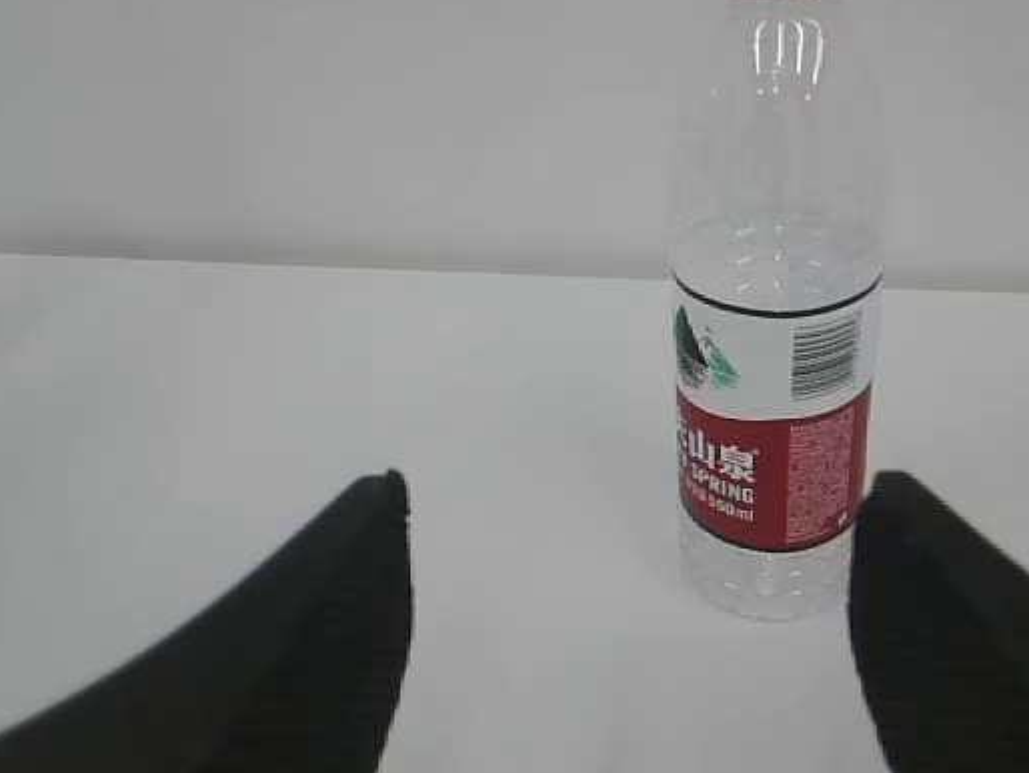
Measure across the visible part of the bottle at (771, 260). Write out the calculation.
Physical size ≈ 5.9 cm
Opposite edges: (671, 260), (881, 260)
Size in pixels = 881 - 671 = 210 px
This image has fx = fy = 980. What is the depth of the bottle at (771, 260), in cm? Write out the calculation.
Distance = focal length * physical size / size in pixels = 980 * 5.9 / 210 = 27.5 cm
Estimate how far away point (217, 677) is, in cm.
7.3
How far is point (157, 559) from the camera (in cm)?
37.3
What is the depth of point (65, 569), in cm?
37.1
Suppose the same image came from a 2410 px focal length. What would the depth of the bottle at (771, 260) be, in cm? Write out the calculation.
Distance = focal length * physical size / size in pixels = 2410 * 5.9 / 210 = 67.7 cm
